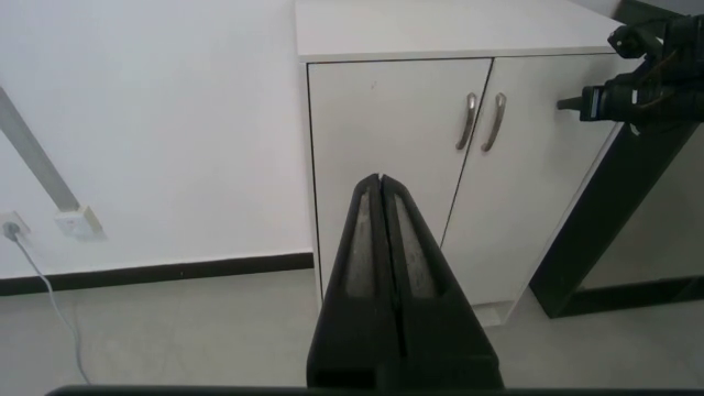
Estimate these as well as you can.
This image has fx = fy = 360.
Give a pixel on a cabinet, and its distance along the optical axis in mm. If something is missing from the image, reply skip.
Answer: (397, 143), 555 mm
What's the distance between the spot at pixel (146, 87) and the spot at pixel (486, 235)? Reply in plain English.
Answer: The spot at pixel (146, 87) and the spot at pixel (486, 235) are 774 mm apart.
